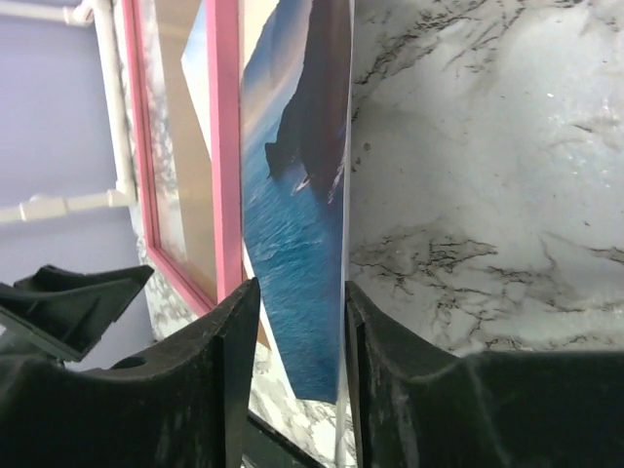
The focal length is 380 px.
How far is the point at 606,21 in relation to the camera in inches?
5.42

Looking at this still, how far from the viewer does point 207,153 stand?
1.429 ft

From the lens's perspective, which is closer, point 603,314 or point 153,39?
point 603,314

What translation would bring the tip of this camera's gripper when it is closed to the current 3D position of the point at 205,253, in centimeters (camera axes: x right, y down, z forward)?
(-13.8, 0.2, 35.1)

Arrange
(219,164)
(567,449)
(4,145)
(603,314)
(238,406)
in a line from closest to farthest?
(567,449) < (238,406) < (603,314) < (219,164) < (4,145)

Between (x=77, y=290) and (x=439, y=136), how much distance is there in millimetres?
344

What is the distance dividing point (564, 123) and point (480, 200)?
0.049m

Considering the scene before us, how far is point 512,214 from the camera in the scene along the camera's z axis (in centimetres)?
17.7

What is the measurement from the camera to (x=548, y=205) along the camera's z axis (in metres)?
0.164

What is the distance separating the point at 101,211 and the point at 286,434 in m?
0.670

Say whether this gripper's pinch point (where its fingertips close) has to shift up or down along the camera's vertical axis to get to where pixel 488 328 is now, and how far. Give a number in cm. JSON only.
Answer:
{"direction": "down", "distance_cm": 2.8}

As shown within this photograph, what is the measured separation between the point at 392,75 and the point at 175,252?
1.601 feet

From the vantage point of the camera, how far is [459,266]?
20.4 centimetres

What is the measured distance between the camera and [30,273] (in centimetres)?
75.9

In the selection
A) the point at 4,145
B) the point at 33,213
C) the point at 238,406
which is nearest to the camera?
the point at 238,406

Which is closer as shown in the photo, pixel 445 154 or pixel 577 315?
pixel 577 315

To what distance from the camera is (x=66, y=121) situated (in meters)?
0.802

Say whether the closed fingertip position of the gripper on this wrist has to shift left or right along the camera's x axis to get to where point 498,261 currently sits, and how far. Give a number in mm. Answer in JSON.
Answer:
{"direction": "right", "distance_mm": 96}

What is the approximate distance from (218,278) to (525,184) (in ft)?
1.028

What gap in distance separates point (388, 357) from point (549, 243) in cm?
13.0

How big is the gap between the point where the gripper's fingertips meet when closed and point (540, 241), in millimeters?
110

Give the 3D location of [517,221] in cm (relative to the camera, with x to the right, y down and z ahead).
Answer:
(9.3, -0.7, 17.6)

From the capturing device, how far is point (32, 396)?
0.036 m

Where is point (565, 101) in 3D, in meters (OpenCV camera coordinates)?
(0.101, -0.054, 0.152)

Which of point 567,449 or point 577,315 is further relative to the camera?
point 577,315

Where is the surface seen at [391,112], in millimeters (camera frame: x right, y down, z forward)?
(44, -72, 222)

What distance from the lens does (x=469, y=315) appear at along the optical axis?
0.669 feet
